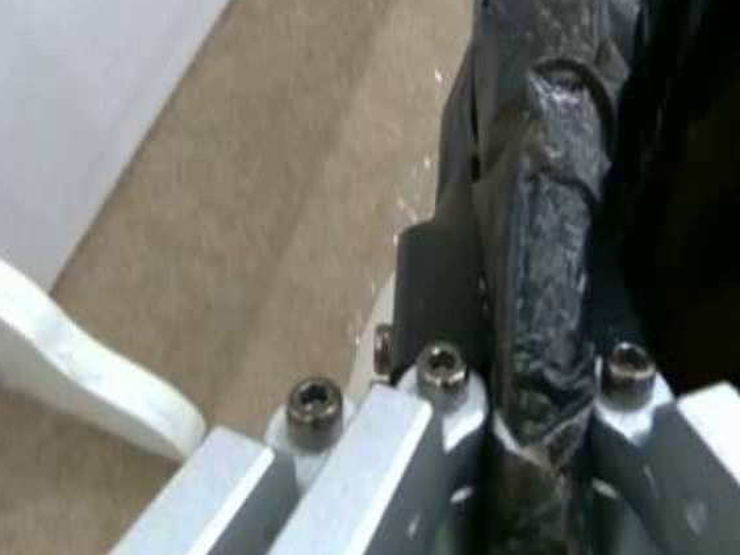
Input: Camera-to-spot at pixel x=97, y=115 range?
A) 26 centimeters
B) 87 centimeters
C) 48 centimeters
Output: C) 48 centimeters
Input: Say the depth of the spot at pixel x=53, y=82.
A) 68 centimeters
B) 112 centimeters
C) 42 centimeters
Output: C) 42 centimeters
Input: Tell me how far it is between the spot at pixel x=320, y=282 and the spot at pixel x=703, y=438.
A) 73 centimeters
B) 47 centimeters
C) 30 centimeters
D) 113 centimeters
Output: B) 47 centimeters
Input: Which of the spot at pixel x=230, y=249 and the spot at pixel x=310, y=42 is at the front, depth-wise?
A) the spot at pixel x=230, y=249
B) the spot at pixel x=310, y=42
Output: A) the spot at pixel x=230, y=249
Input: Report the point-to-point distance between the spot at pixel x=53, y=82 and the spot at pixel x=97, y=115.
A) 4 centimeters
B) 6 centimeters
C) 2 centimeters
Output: B) 6 centimeters
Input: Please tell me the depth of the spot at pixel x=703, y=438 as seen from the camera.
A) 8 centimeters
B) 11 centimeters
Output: A) 8 centimeters
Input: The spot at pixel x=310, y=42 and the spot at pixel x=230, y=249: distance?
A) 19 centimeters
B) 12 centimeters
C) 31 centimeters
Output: A) 19 centimeters
